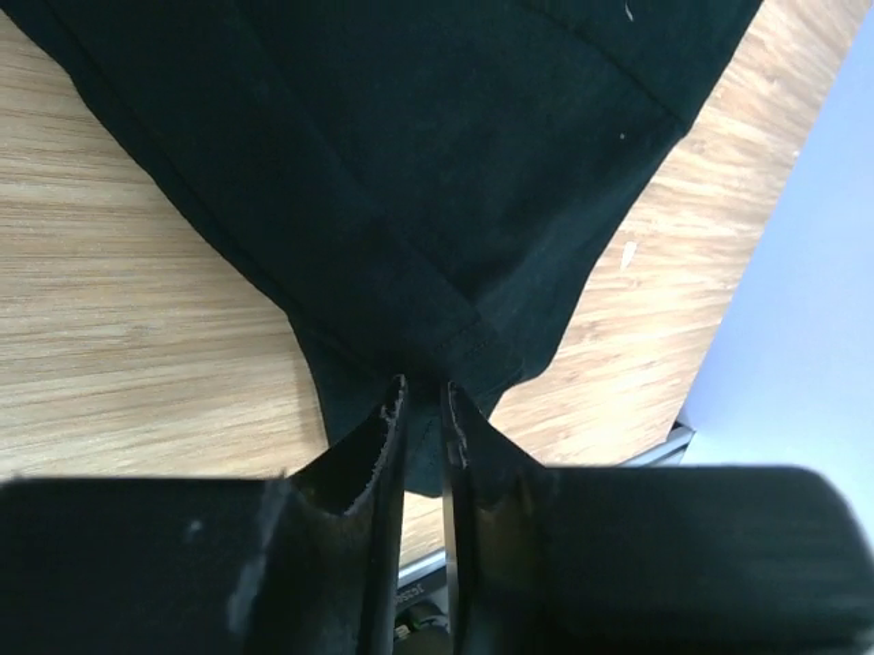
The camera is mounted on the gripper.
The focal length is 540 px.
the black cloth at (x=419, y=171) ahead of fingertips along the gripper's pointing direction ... 4.6 cm
